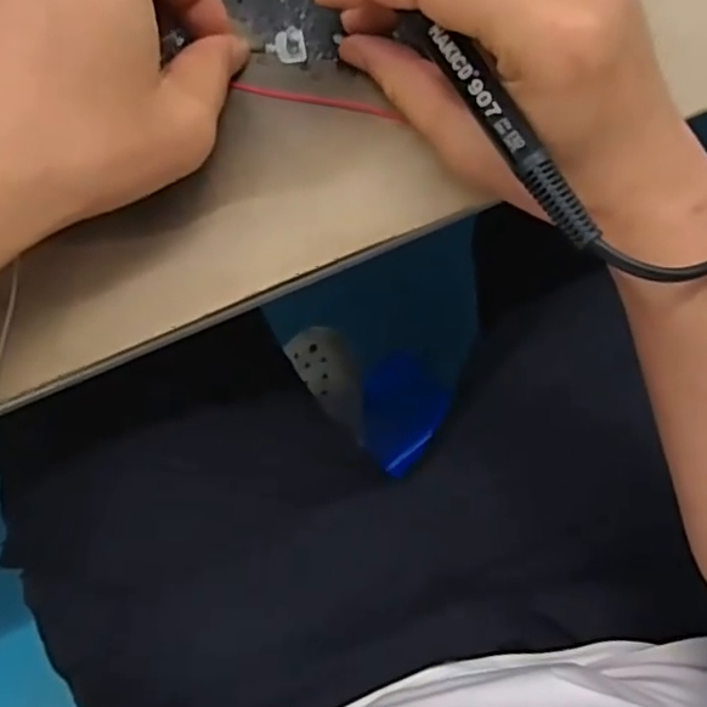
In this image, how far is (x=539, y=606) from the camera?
38.6 cm

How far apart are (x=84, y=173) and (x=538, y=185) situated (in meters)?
0.136

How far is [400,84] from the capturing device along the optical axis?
0.265m

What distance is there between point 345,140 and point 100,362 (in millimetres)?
129

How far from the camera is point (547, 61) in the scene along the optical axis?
20.9 cm

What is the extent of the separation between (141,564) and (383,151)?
0.261 metres

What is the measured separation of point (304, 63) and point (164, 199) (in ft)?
0.259

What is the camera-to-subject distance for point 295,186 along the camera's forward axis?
0.280 metres

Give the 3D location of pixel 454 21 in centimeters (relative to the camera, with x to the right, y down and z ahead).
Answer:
(3.3, -10.5, 21.5)

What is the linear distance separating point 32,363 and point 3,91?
0.113 m

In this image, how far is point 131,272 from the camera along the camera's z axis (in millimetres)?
279

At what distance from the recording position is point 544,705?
314mm

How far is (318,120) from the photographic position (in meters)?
0.283

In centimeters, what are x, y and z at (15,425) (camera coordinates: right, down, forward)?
(-17.3, 3.5, 38.9)

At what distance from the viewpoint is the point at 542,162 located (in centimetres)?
21.6

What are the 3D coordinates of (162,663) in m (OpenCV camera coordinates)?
(-0.100, 0.165, 0.403)

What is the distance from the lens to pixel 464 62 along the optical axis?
22.6cm

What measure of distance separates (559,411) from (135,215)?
272mm
